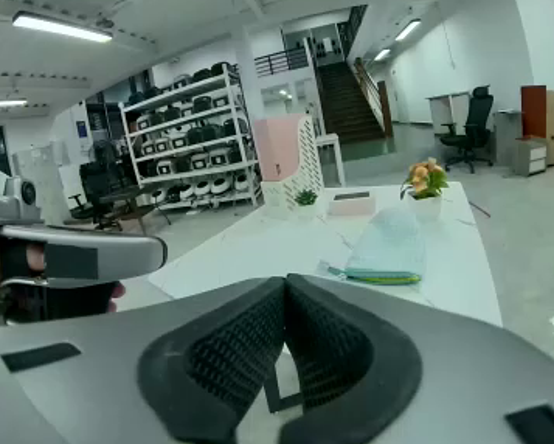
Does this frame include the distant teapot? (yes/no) No.
Work out how far the spot at pixel (284, 14) is from the camera's viewpoint. About 248 cm.
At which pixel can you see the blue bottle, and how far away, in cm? There isn't a blue bottle in this view.
Find the pouch and give the pixel. (387, 249)
